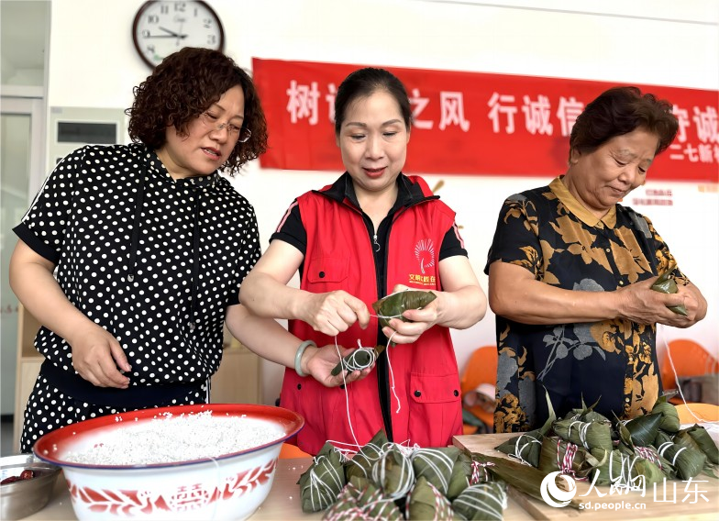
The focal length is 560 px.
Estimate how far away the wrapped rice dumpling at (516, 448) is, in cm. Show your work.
Edges: (495, 448), (541, 448)
Actual span ≈ 10.7 cm
Span in the image = 541 − 495 = 46 px
Distance = focal length × actual span / span in the image = 560 × 10.7 / 46 = 130.3 cm
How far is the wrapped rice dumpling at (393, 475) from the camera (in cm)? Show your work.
Edges: (408, 453), (381, 490)
Actual span ≈ 7.9 cm
Span in the image = √((408 − 381)² + (490 − 453)²) = 46 px
Distance = focal length × actual span / span in the image = 560 × 7.9 / 46 = 96.2 cm
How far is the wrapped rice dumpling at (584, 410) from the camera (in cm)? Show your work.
Edges: (563, 418), (611, 421)
Actual span ≈ 11.3 cm
Span in the image = √((611 − 563)² + (421 − 418)²) = 48 px
Distance = focal length × actual span / span in the image = 560 × 11.3 / 48 = 131.8 cm
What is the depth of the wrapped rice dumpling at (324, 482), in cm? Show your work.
Edges: (343, 455), (302, 509)
Actual span ≈ 12.7 cm
Span in the image = √((343 − 302)² + (509 − 455)²) = 68 px
Distance = focal length × actual span / span in the image = 560 × 12.7 / 68 = 104.6 cm
